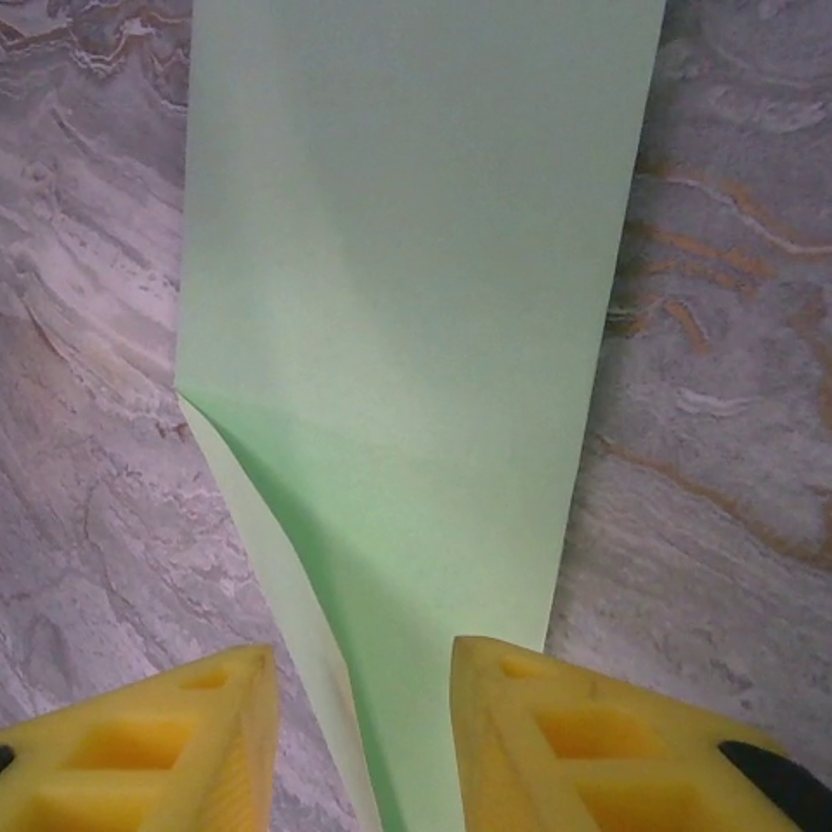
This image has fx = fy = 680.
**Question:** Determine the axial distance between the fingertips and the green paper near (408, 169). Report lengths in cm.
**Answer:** ~5.1 centimetres

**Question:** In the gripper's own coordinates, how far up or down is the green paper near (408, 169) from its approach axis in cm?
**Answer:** up: 6.1 centimetres

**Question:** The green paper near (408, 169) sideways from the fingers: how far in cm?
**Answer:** right: 0.8 centimetres

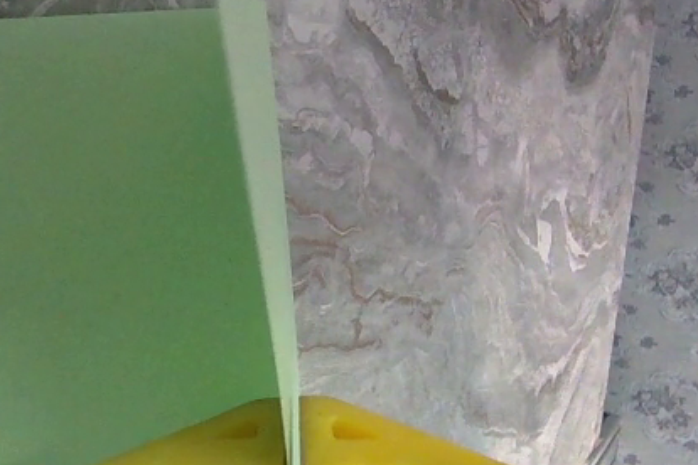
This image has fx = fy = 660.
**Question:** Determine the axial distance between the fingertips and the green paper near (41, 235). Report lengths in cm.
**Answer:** ~2.4 centimetres

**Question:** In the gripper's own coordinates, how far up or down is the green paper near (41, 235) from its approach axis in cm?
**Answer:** up: 1.8 centimetres

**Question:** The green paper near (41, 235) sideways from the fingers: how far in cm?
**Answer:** left: 4.1 centimetres

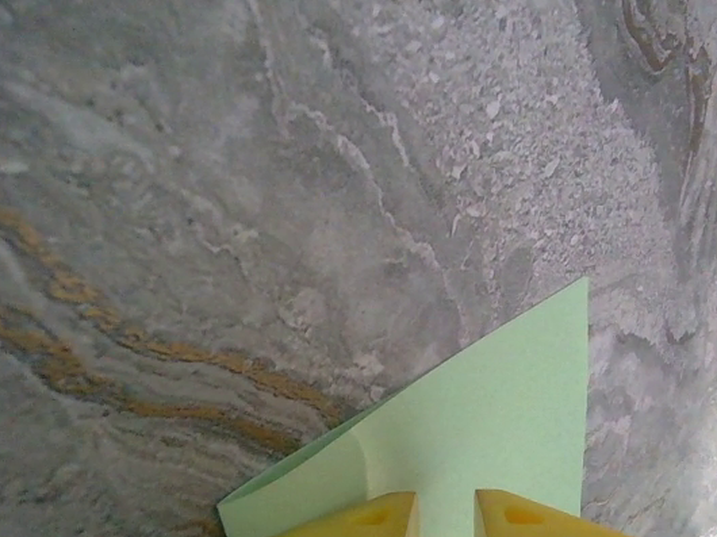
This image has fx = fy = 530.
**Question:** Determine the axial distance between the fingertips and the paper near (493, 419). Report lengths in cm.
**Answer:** ~2.4 centimetres

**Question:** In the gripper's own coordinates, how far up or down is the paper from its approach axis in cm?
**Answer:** up: 0.4 centimetres

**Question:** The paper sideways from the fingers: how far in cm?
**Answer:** right: 1.1 centimetres

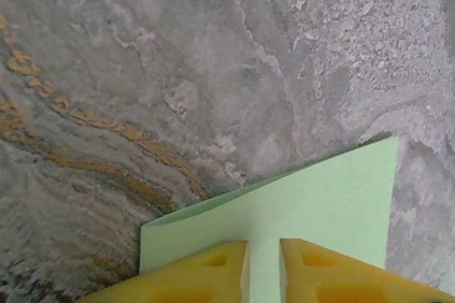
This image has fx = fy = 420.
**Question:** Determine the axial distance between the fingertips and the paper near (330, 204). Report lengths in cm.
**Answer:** ~3.0 centimetres

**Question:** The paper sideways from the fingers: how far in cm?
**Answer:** right: 2.0 centimetres

